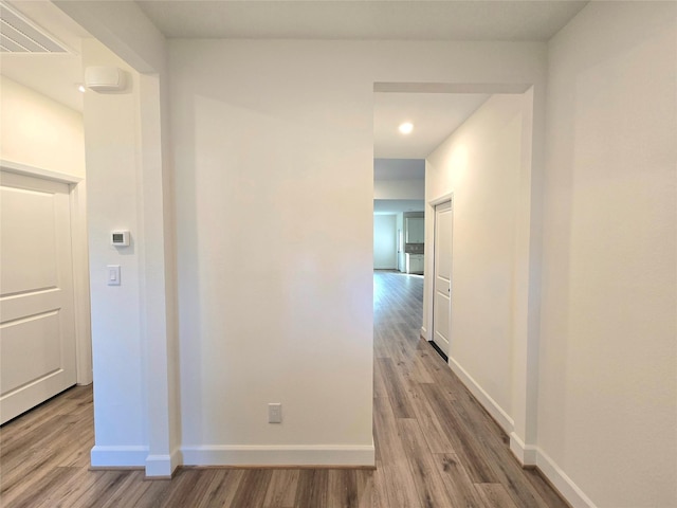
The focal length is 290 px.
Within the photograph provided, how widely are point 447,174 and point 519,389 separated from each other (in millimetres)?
2363

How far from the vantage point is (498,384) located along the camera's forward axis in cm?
234

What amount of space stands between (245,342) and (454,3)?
2172 mm

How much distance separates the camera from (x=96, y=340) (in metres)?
1.82

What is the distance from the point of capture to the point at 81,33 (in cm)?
167

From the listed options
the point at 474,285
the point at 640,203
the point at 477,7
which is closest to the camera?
the point at 640,203

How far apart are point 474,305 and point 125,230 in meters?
2.87

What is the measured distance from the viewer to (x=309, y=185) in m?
1.79

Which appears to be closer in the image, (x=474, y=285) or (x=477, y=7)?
(x=477, y=7)

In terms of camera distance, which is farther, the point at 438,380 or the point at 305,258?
the point at 438,380

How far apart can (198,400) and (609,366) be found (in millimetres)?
2238

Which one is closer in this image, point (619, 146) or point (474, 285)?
point (619, 146)

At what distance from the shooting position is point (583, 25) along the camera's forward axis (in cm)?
151

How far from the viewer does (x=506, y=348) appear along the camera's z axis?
2.26m

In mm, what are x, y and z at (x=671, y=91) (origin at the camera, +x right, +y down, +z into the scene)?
(1282, -626, 1127)

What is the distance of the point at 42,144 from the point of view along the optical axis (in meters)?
2.48

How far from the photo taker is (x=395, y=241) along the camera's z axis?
14047 mm

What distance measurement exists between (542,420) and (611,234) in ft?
3.96

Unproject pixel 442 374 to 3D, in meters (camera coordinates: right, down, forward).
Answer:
(1.13, 1.30, 3.18)

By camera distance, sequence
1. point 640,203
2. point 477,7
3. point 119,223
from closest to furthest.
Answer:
point 640,203 < point 477,7 < point 119,223

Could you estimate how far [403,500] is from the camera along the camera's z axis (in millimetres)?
1597

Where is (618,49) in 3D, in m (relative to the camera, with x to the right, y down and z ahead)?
(1.27, -0.93, 1.33)

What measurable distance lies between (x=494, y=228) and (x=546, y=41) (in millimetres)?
1262
